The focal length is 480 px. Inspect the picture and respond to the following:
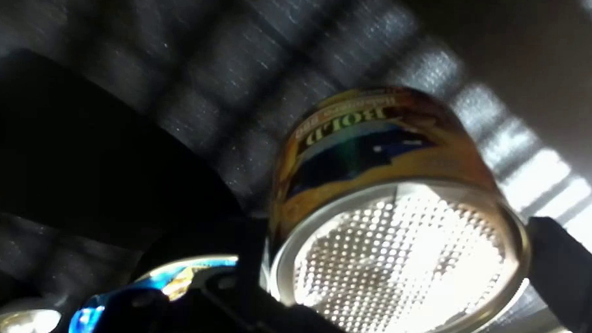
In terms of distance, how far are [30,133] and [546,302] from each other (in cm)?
25.6

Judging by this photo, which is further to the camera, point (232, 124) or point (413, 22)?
point (232, 124)

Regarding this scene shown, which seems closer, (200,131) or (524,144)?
(200,131)

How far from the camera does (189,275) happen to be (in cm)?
24.7

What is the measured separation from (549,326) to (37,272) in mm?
444

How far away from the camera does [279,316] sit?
0.094 meters

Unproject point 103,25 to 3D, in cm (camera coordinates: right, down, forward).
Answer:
(-9.0, -6.6, 22.8)

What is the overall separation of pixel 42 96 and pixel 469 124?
0.775ft

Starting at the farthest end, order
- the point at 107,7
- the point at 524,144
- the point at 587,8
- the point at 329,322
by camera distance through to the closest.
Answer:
the point at 524,144
the point at 587,8
the point at 107,7
the point at 329,322

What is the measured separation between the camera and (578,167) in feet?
1.039

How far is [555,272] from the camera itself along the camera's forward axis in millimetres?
137

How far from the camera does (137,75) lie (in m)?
0.245

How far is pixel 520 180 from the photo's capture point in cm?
31.9

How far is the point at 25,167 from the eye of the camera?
0.276 metres

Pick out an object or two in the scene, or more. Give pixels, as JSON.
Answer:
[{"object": "blue packet", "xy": [151, 281]}]

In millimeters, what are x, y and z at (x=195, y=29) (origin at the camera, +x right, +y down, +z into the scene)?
(-48, -65, 232)

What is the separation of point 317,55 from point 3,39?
14.8 cm

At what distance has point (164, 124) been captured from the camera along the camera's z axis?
265 millimetres
